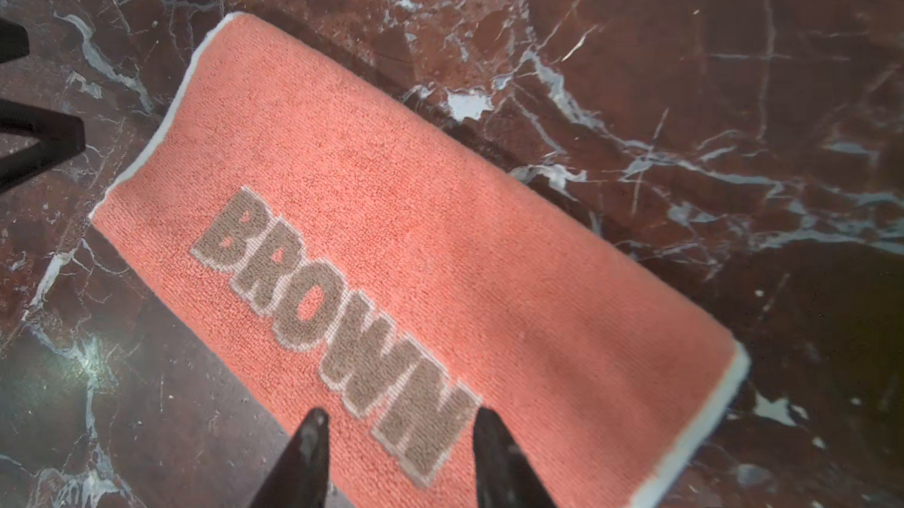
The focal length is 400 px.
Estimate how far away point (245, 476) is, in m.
0.20
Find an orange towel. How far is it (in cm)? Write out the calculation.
Location: (393, 291)
Edge pixels: (145, 149), (656, 503)
Span in pixels = √((656 - 145)² + (503 - 149)²) = 622 px
Physical span ≈ 26.4 cm
Distance from the camera = focal length · physical span / span in pixels = 400 · 26.4 / 622 = 17.0 cm
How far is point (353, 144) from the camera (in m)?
0.19
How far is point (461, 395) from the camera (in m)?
0.17
